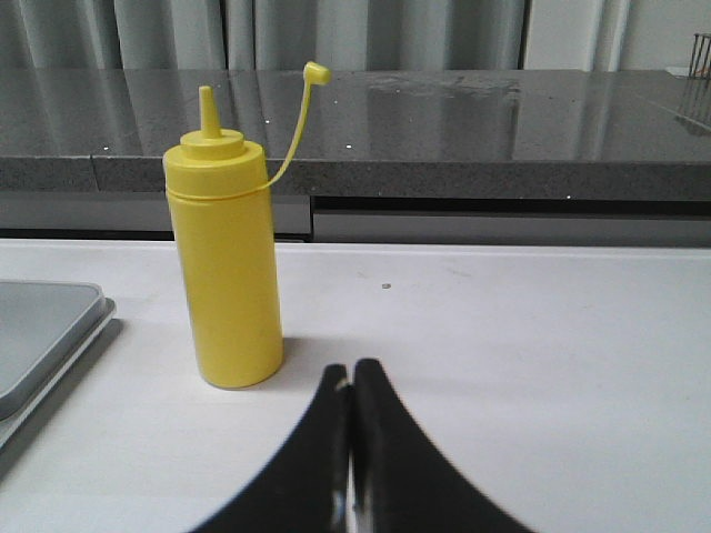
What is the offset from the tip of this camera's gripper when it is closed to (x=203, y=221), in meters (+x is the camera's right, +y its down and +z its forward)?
(-0.090, -0.051, 0.207)

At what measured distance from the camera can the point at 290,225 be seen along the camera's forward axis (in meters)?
0.607

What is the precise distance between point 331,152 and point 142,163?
0.639 feet

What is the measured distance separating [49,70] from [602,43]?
1.090m

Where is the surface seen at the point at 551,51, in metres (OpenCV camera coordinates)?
(0.388, -0.393, 1.073)

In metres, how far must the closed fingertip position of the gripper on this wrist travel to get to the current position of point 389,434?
0.034

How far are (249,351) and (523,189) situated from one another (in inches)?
12.88

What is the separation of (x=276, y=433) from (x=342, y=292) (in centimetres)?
18.2

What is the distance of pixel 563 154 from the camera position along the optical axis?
0.560 m

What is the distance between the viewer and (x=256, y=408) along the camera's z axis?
14.51 inches

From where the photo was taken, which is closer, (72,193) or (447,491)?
(447,491)

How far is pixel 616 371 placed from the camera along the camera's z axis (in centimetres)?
40.0

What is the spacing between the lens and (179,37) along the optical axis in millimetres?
1116

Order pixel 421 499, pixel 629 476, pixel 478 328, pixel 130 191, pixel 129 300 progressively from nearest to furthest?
pixel 421 499 < pixel 629 476 < pixel 478 328 < pixel 129 300 < pixel 130 191

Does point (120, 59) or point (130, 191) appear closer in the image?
point (130, 191)

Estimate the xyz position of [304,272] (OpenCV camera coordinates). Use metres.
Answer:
(-0.047, 0.019, 0.543)

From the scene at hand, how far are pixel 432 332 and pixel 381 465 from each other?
37.8 cm

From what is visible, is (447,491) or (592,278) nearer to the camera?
(447,491)

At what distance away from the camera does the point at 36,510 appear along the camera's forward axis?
30.0cm

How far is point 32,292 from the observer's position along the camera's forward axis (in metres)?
0.443

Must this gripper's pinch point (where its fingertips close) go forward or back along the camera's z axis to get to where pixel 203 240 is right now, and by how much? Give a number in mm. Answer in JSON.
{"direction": "forward", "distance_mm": 213}

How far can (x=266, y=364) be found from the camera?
388 mm

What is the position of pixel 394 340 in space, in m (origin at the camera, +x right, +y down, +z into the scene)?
(0.034, 0.069, 0.438)

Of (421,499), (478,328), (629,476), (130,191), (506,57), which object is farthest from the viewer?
(506,57)

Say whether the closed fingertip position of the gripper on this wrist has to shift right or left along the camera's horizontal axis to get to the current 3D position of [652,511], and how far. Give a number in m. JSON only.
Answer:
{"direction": "right", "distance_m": 0.158}

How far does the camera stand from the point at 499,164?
542mm

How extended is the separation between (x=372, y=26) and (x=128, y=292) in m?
0.800
